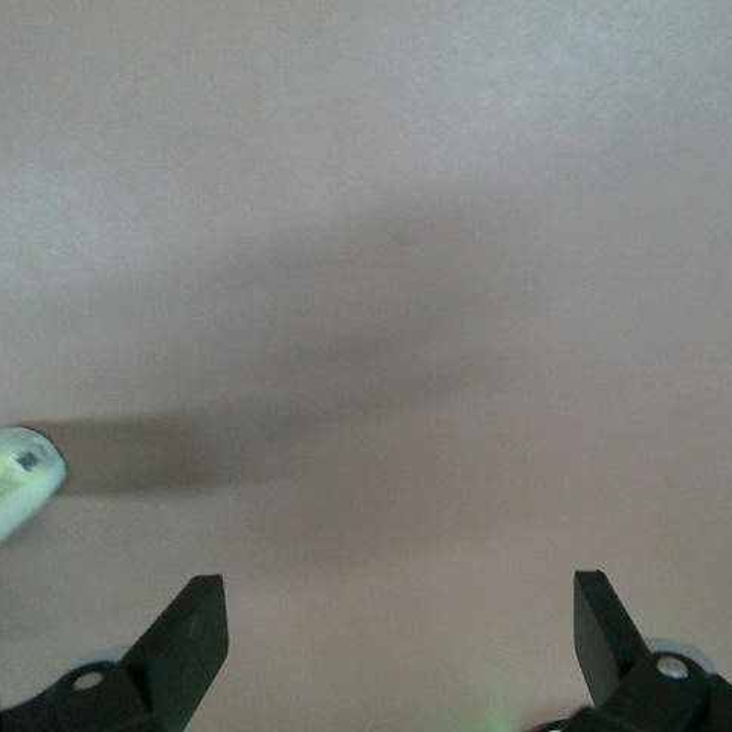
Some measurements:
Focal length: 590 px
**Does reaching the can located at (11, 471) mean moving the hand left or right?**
left

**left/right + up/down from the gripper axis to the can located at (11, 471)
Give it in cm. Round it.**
32 cm left and 6 cm down

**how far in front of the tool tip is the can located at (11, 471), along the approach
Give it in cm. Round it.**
around 29 cm

